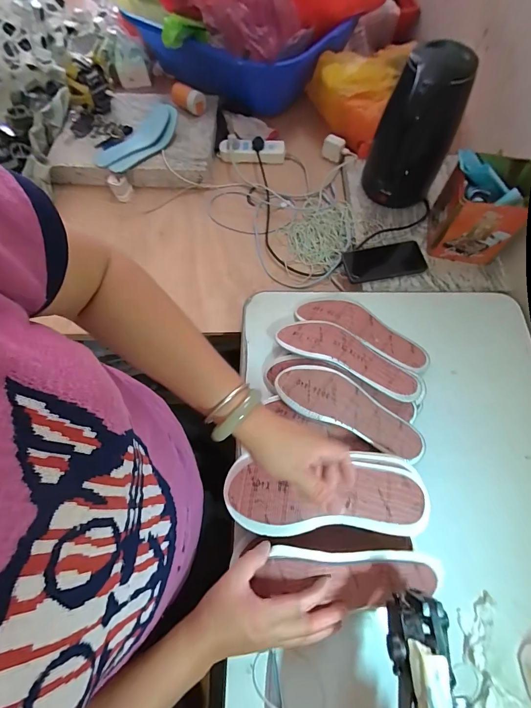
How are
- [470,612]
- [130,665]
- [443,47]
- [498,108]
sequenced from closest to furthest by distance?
[130,665] < [470,612] < [443,47] < [498,108]

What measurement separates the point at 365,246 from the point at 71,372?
2.196ft

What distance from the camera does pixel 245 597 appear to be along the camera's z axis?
0.353 m

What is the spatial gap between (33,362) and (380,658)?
0.540m

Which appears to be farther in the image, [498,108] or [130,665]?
[498,108]

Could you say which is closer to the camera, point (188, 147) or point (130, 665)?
point (130, 665)

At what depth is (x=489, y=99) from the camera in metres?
0.786

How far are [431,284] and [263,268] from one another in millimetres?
352

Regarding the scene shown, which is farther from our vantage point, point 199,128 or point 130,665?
point 199,128

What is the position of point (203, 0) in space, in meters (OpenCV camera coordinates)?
(-0.135, -0.769, 0.722)

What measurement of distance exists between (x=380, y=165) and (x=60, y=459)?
0.731 metres

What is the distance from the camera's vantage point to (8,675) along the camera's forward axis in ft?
0.479

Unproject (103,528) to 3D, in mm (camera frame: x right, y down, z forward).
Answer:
(-98, 106, 201)

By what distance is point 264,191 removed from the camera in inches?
32.29

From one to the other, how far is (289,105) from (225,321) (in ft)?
2.188

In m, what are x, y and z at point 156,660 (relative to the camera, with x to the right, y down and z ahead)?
(-0.106, 0.298, 0.324)

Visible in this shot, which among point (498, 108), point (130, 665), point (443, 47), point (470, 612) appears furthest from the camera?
point (498, 108)

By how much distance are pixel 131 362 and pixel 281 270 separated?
18.65 inches

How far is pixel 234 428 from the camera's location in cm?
33.8

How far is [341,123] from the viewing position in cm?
82.5

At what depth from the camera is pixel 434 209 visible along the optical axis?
729mm

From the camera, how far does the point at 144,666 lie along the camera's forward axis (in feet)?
1.049

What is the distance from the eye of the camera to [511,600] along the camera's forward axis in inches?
17.99
